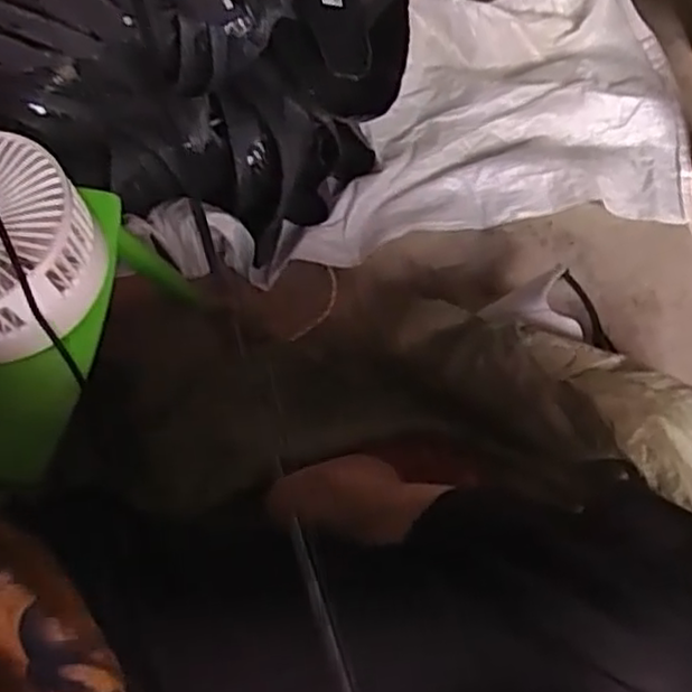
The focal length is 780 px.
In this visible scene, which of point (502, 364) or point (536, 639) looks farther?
point (502, 364)

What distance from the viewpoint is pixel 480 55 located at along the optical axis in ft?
3.69

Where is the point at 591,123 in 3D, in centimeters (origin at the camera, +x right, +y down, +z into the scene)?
(34.8, -31.4, 107.1)

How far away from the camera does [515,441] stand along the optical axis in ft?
2.64

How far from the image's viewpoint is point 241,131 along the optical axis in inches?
35.76

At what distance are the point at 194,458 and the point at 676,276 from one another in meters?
0.65

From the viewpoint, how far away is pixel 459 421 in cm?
82.1

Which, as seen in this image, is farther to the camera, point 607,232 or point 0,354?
point 607,232

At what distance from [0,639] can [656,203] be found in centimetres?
94.5

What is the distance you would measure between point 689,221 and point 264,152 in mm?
574

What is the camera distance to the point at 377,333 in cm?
89.5

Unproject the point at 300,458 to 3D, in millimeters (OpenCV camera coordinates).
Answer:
(-44, 113, 800)

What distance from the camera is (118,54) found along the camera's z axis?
2.655ft

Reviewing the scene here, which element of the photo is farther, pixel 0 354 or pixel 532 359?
pixel 532 359

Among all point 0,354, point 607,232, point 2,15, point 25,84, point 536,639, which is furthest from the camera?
point 607,232

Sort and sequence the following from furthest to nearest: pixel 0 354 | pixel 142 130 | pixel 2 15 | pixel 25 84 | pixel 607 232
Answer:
pixel 607 232 > pixel 142 130 > pixel 25 84 > pixel 2 15 > pixel 0 354

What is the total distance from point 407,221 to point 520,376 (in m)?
0.29

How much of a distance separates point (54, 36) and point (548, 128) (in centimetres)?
65.0

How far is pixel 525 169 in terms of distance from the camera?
1.00 meters

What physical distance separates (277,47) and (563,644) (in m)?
0.70

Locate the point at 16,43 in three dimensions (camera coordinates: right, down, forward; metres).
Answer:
(-0.297, -0.275, 0.716)

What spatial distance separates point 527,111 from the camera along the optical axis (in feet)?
3.50

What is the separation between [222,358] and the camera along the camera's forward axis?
35.36 inches
